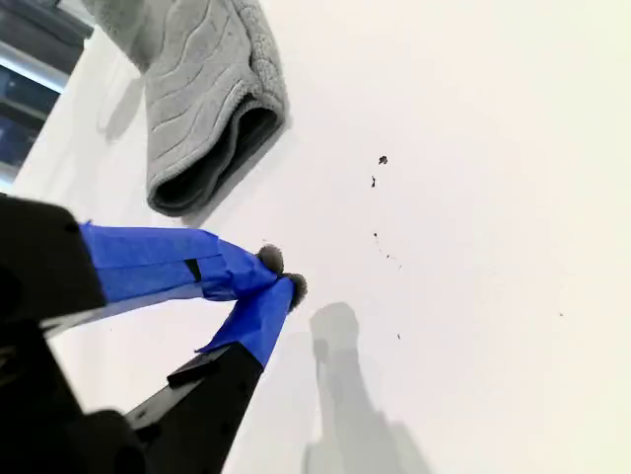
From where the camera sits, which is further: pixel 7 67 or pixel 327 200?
pixel 7 67

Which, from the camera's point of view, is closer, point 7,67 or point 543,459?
point 543,459

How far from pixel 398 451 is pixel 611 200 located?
85 millimetres

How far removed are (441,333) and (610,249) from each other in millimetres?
47

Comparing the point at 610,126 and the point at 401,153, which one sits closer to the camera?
the point at 610,126

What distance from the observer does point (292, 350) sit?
164mm

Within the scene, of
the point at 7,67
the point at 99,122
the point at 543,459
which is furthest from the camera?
the point at 7,67

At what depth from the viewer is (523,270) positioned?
0.12m

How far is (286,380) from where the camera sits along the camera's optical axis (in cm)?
16.1

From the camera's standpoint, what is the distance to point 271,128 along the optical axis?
0.703ft

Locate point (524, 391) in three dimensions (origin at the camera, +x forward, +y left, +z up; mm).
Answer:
(108, -49, -37)

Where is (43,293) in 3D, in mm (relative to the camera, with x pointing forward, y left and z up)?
(64, 39, -8)

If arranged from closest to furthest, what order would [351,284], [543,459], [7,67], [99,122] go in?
[543,459], [351,284], [99,122], [7,67]

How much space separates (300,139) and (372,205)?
6.0 centimetres

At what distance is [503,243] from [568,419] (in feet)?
0.15

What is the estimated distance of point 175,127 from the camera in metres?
0.23

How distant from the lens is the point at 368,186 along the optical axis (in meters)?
0.16

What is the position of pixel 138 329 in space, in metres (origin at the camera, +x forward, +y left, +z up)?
(0.244, 0.098, -0.050)

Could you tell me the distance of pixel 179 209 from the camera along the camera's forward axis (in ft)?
0.77

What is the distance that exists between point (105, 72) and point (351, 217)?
466mm

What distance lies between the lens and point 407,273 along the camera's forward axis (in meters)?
0.14

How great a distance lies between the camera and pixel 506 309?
116 millimetres

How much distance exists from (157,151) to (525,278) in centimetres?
19.0
